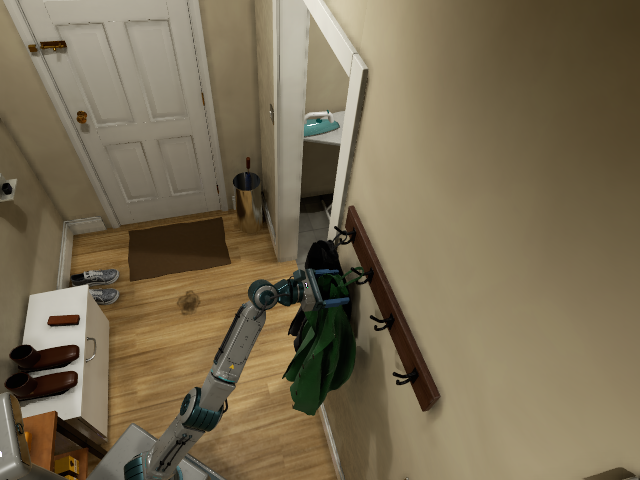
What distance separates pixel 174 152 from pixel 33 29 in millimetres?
1023

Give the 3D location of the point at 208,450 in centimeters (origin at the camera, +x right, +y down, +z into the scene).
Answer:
(-62.9, 118.7, 236.3)

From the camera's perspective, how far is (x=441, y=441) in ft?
3.201

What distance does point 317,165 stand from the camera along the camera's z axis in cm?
340.2

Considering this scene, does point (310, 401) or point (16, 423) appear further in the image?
point (310, 401)

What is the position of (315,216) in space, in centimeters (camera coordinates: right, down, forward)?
(-3.8, -19.8, 352.6)

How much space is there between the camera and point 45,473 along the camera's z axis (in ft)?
3.449

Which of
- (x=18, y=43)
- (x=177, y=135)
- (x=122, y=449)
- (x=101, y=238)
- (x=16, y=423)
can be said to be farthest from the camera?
(x=101, y=238)

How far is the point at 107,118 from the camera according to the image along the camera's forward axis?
8.529 ft

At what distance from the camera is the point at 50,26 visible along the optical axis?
2133 millimetres

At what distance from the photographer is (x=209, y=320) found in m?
2.861

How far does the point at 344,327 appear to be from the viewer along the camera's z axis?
4.469 ft

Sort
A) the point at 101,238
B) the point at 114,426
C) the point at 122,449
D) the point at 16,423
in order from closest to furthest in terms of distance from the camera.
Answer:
the point at 16,423, the point at 122,449, the point at 114,426, the point at 101,238

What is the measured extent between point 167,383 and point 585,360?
2521mm

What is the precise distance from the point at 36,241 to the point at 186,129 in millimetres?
1161

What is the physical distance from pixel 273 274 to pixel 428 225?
93.11 inches

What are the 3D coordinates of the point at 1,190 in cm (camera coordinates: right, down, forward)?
(-161.6, -25.1, 212.6)

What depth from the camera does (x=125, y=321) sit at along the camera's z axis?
2.811 meters

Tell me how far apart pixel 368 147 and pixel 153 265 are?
8.076ft

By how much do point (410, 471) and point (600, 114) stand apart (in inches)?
43.78

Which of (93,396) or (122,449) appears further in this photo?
(93,396)

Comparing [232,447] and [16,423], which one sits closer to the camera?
[16,423]

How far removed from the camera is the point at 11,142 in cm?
249.6
